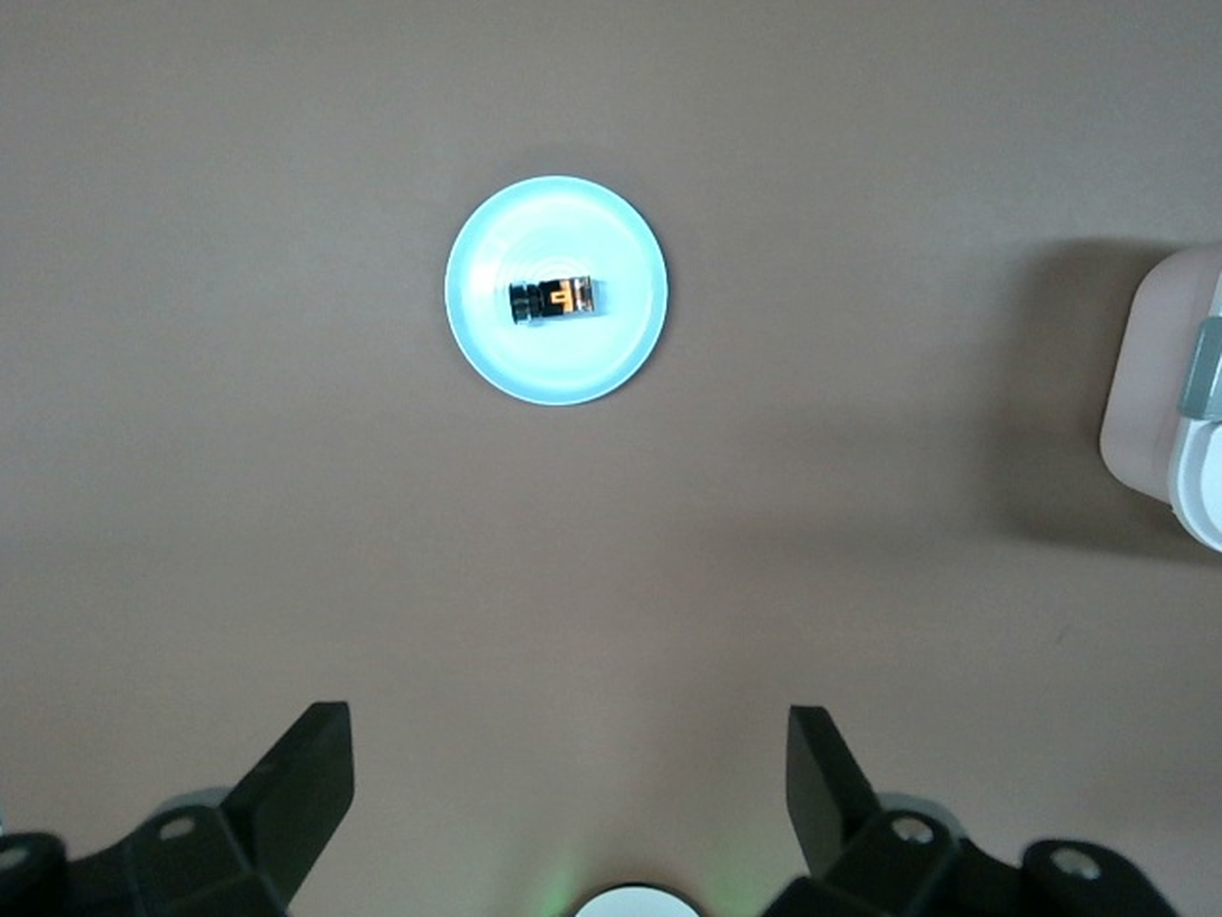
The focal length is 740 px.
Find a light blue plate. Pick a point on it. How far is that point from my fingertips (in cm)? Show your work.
Where the fingertips would meet: at (570, 746), depth: about 16.4 cm
Light blue plate: at (554, 228), depth: about 61.3 cm
Forward = object depth - fingertip depth = 61.3 - 16.4 = 44.9 cm
Right of the fingertips: about -4.1 cm
Down from the fingertips: about -26.0 cm
Straight-line distance = sqrt(forward^2 + right^2 + down^2) = sqrt(44.9^2 + (-4.1)^2 + (-26.0)^2) = 52.0 cm
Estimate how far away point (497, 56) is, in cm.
59.9
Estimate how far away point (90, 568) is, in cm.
69.9
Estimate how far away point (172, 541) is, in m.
0.690
